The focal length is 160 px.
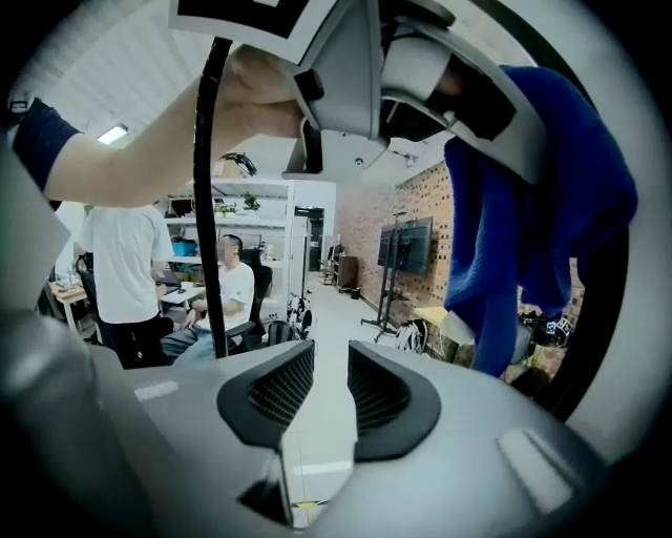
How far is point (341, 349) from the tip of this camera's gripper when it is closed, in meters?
1.848

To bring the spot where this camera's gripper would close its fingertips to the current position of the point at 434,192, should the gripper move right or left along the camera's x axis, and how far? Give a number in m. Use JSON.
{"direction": "right", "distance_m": 1.244}

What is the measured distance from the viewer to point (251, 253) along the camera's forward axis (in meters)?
1.290

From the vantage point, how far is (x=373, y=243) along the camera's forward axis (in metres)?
3.273

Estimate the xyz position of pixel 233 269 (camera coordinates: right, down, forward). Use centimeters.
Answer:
(-77.9, 4.3, 114.9)

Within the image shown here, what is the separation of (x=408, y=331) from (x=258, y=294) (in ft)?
4.968

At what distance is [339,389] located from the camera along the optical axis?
1122mm

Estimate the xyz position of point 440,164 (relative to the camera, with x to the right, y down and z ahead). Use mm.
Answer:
(1295, -1189, 1503)

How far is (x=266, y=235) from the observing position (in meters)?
1.943

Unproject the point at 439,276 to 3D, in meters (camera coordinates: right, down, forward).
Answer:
(1.180, 0.140, 1.555)

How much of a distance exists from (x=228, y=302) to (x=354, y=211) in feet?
13.512

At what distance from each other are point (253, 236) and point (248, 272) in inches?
36.72

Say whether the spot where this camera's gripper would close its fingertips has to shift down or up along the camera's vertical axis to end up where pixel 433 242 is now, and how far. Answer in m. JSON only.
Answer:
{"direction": "up", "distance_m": 0.308}

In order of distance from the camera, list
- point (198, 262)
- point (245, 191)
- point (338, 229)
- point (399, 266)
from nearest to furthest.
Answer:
point (198, 262), point (245, 191), point (399, 266), point (338, 229)

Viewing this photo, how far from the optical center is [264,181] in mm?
1431

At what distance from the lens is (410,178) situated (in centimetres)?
212.2

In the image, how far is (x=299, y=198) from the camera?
5640 mm

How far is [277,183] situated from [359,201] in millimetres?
3107

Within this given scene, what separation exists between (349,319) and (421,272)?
137.4 cm

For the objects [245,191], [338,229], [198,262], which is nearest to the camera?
[198,262]

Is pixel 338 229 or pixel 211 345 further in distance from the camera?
pixel 338 229

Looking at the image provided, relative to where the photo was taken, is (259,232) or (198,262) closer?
(198,262)

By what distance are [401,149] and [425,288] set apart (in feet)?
6.801

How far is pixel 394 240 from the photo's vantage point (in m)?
2.243

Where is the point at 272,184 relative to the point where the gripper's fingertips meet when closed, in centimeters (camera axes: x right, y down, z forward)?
(-59.3, -86.0, 135.7)

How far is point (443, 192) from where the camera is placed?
149.5 cm

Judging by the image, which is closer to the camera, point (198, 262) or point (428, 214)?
point (198, 262)
